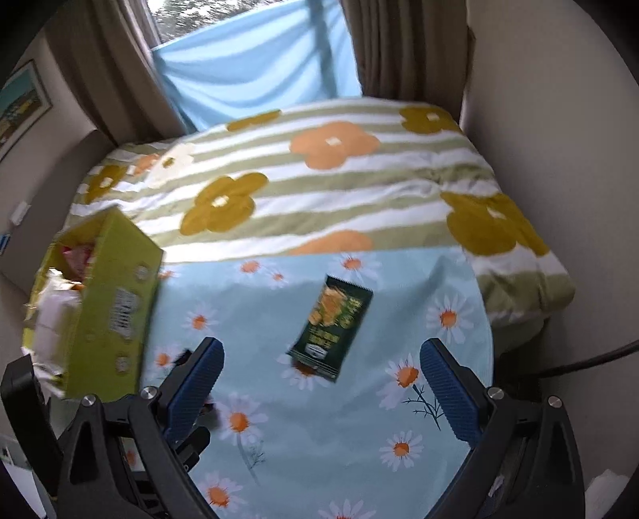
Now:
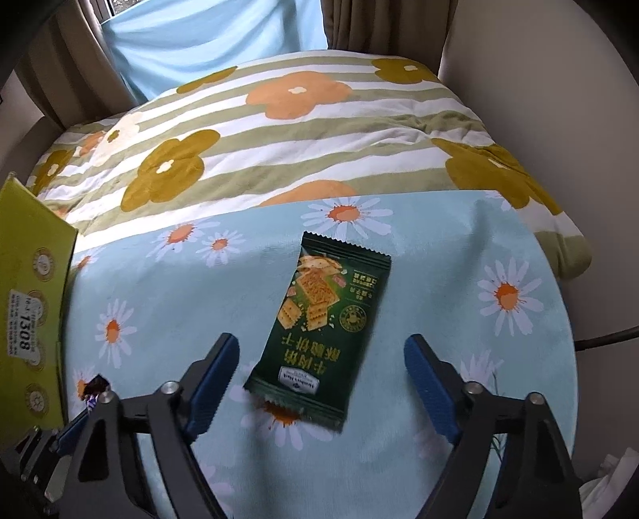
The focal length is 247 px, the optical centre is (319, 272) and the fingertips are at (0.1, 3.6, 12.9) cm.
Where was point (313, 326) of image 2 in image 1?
[326, 324]
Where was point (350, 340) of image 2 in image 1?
[345, 333]
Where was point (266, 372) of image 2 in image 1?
[299, 346]
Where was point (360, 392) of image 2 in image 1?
[347, 361]
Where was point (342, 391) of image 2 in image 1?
[337, 359]
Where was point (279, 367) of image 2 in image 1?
[306, 343]
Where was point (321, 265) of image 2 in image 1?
[334, 294]
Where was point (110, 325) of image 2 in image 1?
[198, 319]
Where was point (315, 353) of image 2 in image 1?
[326, 338]
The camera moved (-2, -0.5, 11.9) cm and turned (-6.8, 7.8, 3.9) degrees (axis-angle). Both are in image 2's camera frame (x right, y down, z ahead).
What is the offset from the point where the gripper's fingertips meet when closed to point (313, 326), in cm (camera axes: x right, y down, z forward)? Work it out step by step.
Match in image 1: (326, 324)
Lens distortion: small
Corrected for the turn = (326, 324) rotated by (6.8, -7.8, -3.9) degrees = (295, 295)
Disparity in y = 295 − 326 = -31 px
Pixels from centre = 295 − 272 = 23 px
Depth = (focal length × move down − pixels from centre × move ahead) / disparity = (247 × (-0.5) − 23 × 11.9) / (-31) = (-123.5 − 273.7) / (-31) = -397.2 / (-31) = 12.8 cm
Right of the camera = (x − centre x) × depth / focal length = (313 − 319) × 12.8 / 247 = -0.3 cm
Down from the camera = (y − centre y) × depth / focal length = (326 − 272) × 12.8 / 247 = 2.8 cm
From the fingertips = (right, down, depth) − fingertips = (-0.3, 2.8, 12.8) − (0.1, 3.6, 12.9) = (-0.4, -0.8, -0.1) cm
Between the fingers? yes
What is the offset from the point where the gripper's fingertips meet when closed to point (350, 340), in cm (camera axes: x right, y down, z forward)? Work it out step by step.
Match in image 1: (345, 333)
Lens distortion: small
Corrected for the turn = (345, 333) rotated by (6.8, -7.8, -3.9) degrees = (314, 302)
Disparity in y = 302 − 340 = -38 px
Pixels from centre = 302 − 272 = 30 px
Depth = (focal length × move down − pixels from centre × move ahead) / disparity = (247 × (-0.5) − 30 × 11.9) / (-38) = (-123.5 − 357) / (-38) = -480.5 / (-38) = 12.6 cm
Right of the camera = (x − centre x) × depth / focal length = (350 − 319) × 12.6 / 247 = 1.6 cm
Down from the camera = (y − centre y) × depth / focal length = (340 − 272) × 12.6 / 247 = 3.5 cm
From the fingertips = (right, down, depth) − fingertips = (1.6, 3.5, 12.6) − (0.1, 3.6, 12.9) = (1.5, -0.1, -0.3) cm
Between the fingers? yes
